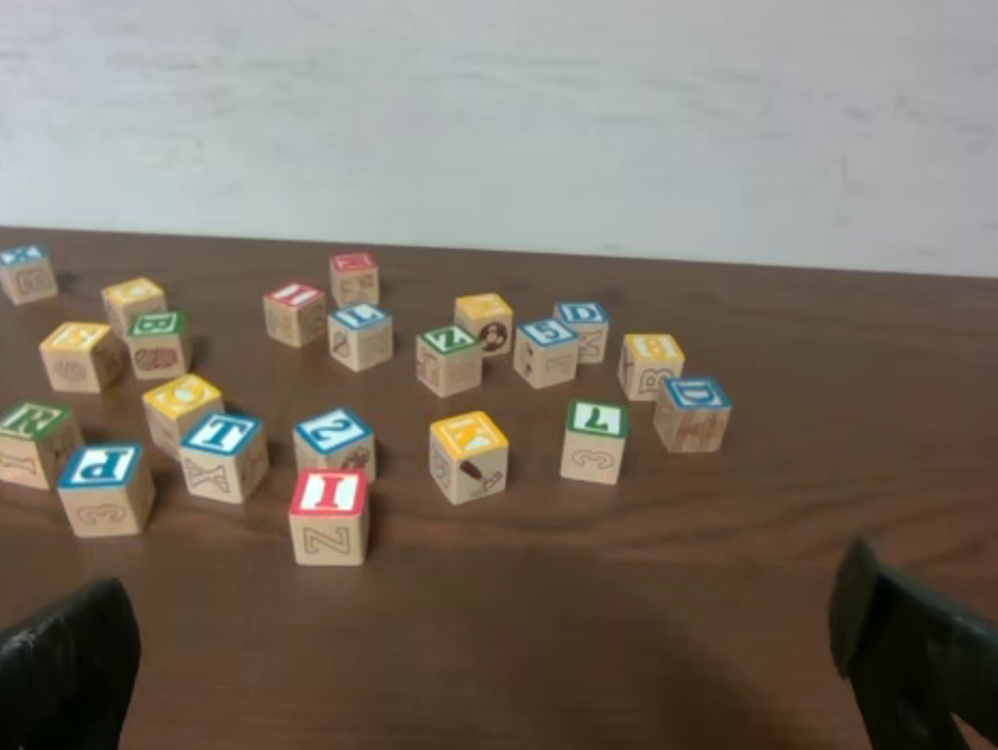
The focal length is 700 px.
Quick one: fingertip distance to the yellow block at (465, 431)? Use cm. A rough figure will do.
~24 cm
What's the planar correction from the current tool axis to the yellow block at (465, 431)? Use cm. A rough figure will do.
left: 1 cm, then down: 9 cm
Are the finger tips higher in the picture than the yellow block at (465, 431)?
no
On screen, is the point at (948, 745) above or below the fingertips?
below
